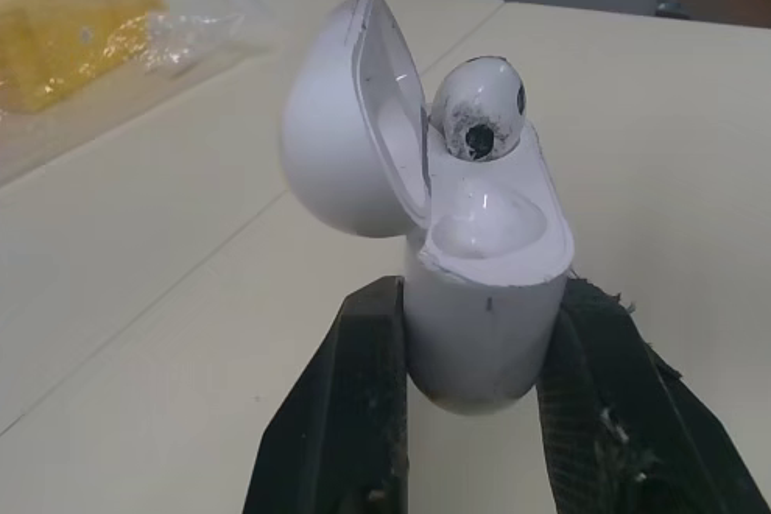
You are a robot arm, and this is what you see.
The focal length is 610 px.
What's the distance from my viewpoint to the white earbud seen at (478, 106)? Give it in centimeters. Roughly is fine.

around 8cm

